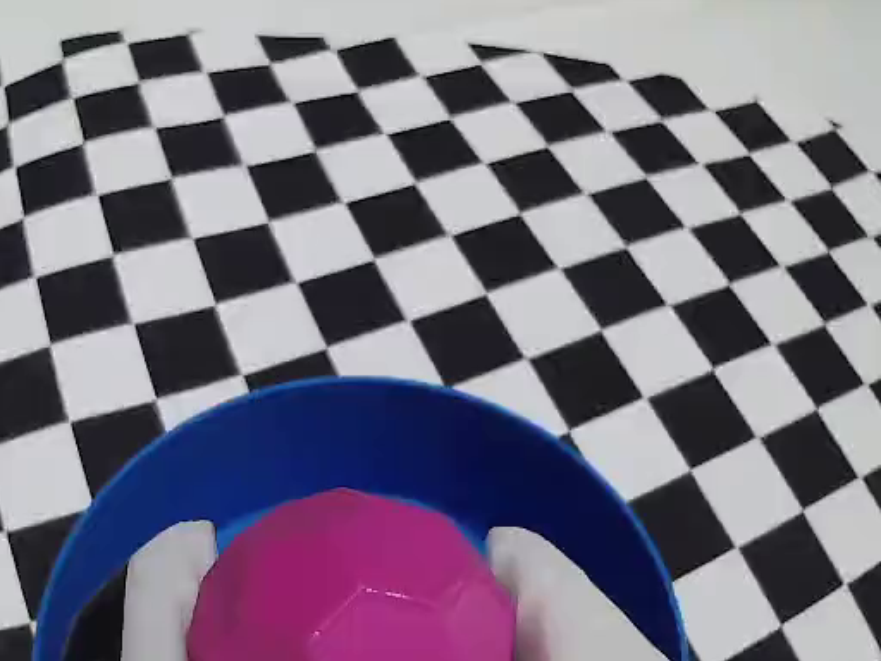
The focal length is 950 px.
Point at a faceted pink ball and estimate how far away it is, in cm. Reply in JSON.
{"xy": [351, 639], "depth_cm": 8.4}
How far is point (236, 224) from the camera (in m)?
0.227
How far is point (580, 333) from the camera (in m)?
0.214
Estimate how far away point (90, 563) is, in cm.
14.7
